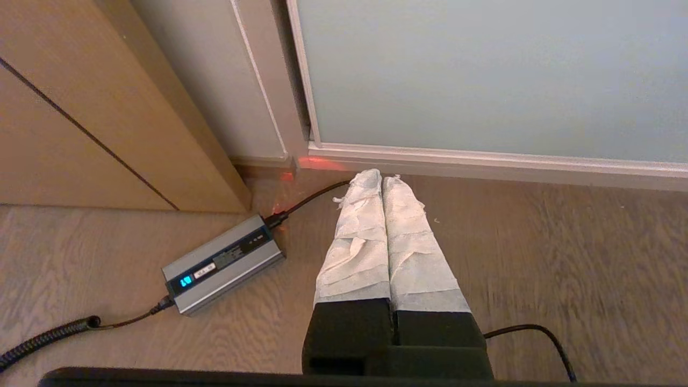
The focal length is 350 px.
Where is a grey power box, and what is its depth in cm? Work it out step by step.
Pixel: (242, 251)
Edges: (170, 295), (271, 234)
Size in the image = sqrt((271 - 170)^2 + (295 - 234)^2) = 118 px
Actual size: about 21.3 cm
Depth = focal length * actual size / size in the image = 350 * 21.3 / 118 = 63.2 cm
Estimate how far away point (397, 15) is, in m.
0.45
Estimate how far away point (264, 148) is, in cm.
71.7
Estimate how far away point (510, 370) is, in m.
0.62
